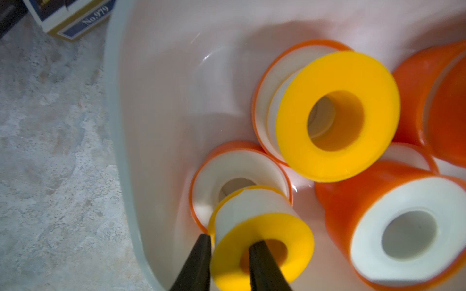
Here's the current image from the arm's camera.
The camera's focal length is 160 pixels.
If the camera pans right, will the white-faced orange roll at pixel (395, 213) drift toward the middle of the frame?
Yes.
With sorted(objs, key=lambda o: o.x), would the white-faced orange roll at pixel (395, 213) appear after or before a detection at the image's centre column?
After.
